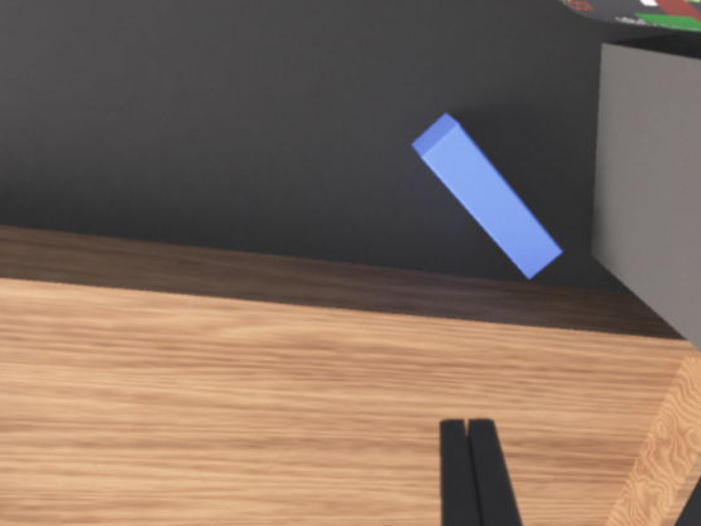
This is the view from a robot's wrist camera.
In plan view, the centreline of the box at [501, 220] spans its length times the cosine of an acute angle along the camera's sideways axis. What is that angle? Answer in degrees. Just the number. 47
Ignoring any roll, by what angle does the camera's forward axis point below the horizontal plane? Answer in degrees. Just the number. 65
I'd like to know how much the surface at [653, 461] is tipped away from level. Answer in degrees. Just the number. 90
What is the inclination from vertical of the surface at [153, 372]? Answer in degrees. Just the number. 90
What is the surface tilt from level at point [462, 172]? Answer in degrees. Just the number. 0
